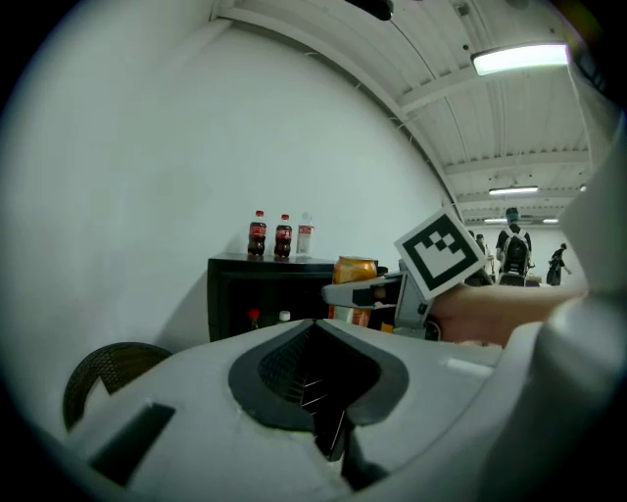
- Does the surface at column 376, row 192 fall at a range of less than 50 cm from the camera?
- No.
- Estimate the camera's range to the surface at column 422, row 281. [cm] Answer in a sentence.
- It's about 11.6 cm away.
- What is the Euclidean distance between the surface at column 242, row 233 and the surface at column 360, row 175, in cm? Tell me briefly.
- 88.8 cm or so.
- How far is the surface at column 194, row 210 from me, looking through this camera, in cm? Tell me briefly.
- 48.1 cm.
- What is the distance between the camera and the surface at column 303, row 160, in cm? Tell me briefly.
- 73.8 cm from the camera.
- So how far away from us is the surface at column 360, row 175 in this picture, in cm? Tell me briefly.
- Depth: 98.6 cm.
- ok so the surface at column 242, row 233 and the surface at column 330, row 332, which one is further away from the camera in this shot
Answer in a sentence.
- That would be the surface at column 242, row 233.
